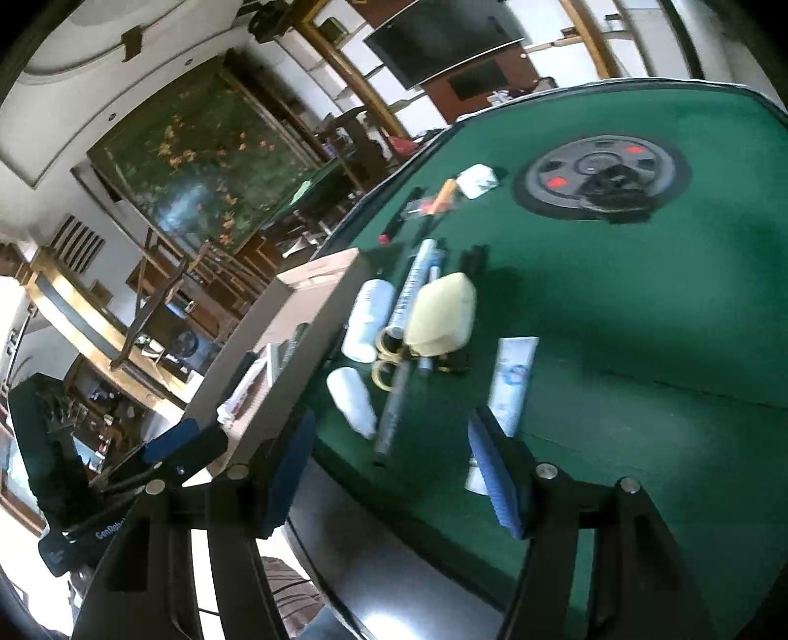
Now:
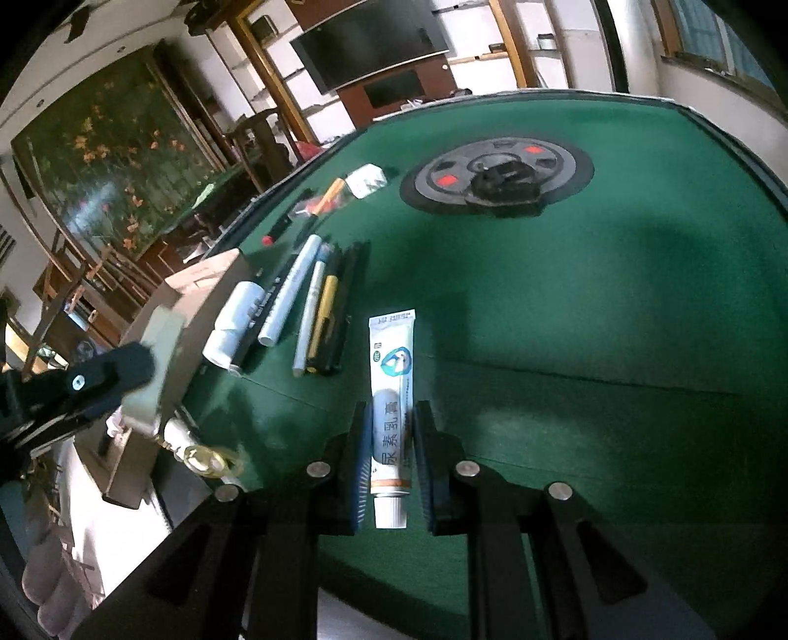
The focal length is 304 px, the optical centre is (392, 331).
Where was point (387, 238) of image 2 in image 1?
[507, 241]
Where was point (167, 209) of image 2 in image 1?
[263, 206]
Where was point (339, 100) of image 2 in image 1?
[424, 94]
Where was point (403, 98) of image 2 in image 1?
[488, 89]
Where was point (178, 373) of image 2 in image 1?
[299, 367]
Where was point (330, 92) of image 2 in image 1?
[414, 87]
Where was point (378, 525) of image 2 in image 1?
hidden
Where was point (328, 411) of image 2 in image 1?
[459, 409]
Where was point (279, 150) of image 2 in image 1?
[372, 146]
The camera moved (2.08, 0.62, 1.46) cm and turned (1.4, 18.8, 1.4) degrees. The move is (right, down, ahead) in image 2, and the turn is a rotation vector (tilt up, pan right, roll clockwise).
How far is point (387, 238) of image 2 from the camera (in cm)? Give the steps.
In image 1: (507, 241)
Lens distortion: too large to triangulate
Depth by eye ~ 27.5 cm
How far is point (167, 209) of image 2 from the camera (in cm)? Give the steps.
In image 1: (263, 206)
Lens distortion: too large to triangulate
Depth by eye ~ 233.0 cm
